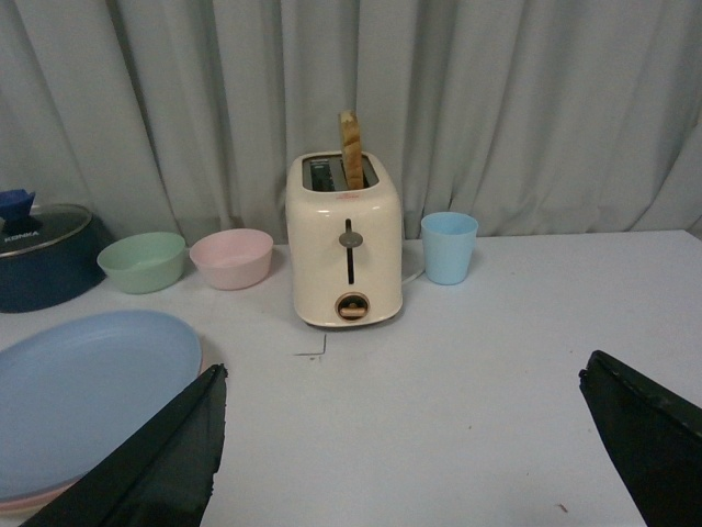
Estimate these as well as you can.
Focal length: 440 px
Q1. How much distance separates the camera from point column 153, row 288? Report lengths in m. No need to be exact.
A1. The camera is 0.62 m from point column 153, row 288.

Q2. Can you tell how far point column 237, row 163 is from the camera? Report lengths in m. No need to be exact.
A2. 0.64 m or so.

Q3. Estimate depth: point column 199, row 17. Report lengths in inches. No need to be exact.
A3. Around 21 in.

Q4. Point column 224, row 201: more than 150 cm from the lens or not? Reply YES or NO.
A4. NO.

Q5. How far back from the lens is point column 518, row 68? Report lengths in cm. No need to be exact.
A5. 58 cm, roughly.

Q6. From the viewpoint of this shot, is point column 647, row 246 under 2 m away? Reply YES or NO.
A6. YES.

